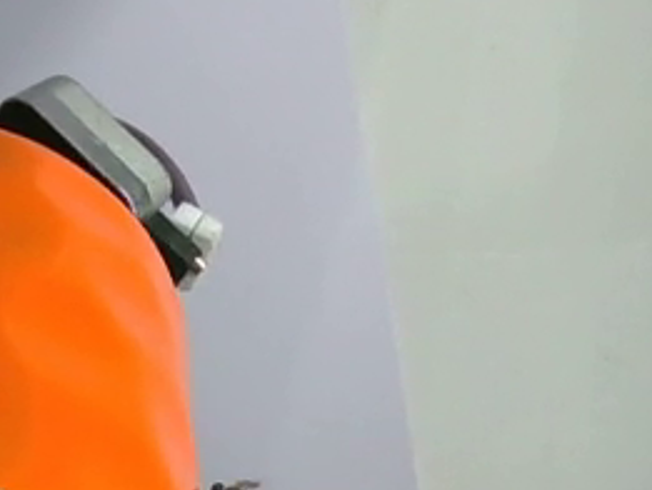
In this picture, how far from the camera is the surface at (575, 461)? -> 116.9 centimeters
Tell me the distance from the viewpoint to the surface at (395, 28). -> 104.0 centimeters
What's the camera depth reading for the surface at (141, 378)? -> 12.2 centimeters
The surface at (478, 438) to the surface at (603, 28), how far? -> 46.5 centimeters
